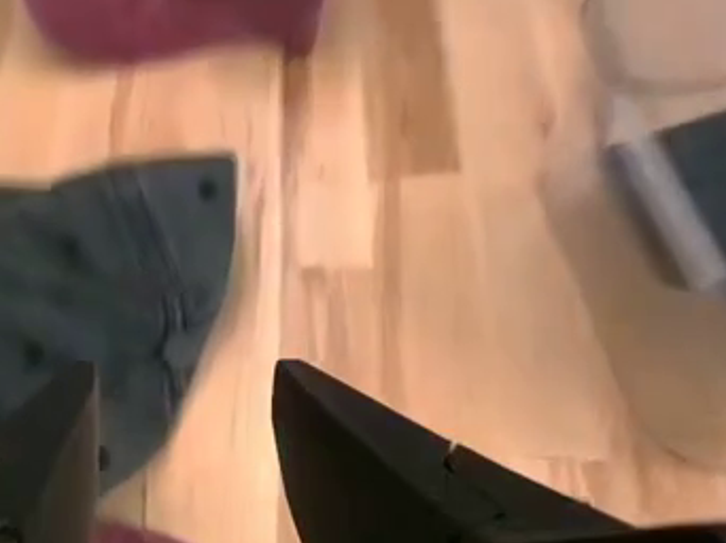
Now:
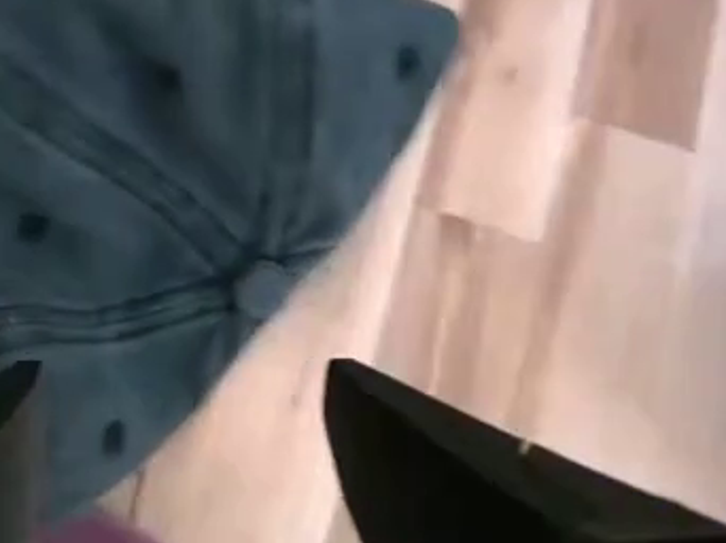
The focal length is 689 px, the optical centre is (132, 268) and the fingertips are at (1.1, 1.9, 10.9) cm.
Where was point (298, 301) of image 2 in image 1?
[219, 353]
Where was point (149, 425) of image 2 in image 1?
[133, 449]
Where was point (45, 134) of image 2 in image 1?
[22, 297]
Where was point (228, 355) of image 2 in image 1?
[175, 396]
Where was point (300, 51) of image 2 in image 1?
[139, 207]
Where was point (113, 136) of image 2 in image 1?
[60, 287]
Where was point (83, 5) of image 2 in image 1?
[21, 224]
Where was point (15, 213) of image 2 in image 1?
[21, 344]
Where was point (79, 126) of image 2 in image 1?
[38, 287]
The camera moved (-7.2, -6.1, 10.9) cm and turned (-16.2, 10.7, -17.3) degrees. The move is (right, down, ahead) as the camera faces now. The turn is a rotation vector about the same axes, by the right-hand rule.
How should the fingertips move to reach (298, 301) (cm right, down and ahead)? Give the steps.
Same point in image 1: (219, 353)
Lens distortion: small
With the camera's turn undone = (219, 353) rotated by (16.2, -10.7, 17.3) degrees = (91, 162)
Shift in x = 91 - 298 = -207 px
Pixels from centre = 91 - 132 = -41 px
Depth = (focal length * move right - pixels from centre * move ahead) / shift = (689 * (-7.2) - (-41) * 10.9) / (-207) = (-4960.8 - (-446.9)) / (-207) = -4513.9 / (-207) = 21.8 cm
Right of the camera = (x - centre x) * depth / focal length = (298 - 132) * 21.8 / 689 = 5.3 cm
Down from the camera = (y - centre y) * depth / focal length = (301 - 268) * 21.8 / 689 = 1.0 cm
Offset = (right, down, depth) - fingertips = (5.3, 1.0, 21.8) - (1.1, 1.9, 10.9) = (4.2, -0.9, 10.9) cm
Between the fingers? no
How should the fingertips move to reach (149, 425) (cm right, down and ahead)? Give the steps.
Same point in image 1: (133, 449)
Lens distortion: small
With the camera's turn undone = (133, 449) rotated by (16.2, -10.7, 17.3) degrees = (-19, 227)
Shift in y = 227 - 425 = -198 px
Pixels from centre = 227 - 268 = -41 px
Depth = (focal length * move down - pixels from centre * move ahead) / shift = (689 * (-6.1) - (-41) * 10.9) / (-198) = (-4202.9 - (-446.9)) / (-198) = -3756 / (-198) = 19.0 cm
Right of the camera = (x - centre x) * depth / focal length = (149 - 132) * 19.0 / 689 = 0.5 cm
Down from the camera = (y - centre y) * depth / focal length = (425 - 268) * 19.0 / 689 = 4.3 cm
Offset = (right, down, depth) - fingertips = (0.5, 4.3, 19.0) - (1.1, 1.9, 10.9) = (-0.6, 2.4, 8.1) cm
Between the fingers? no
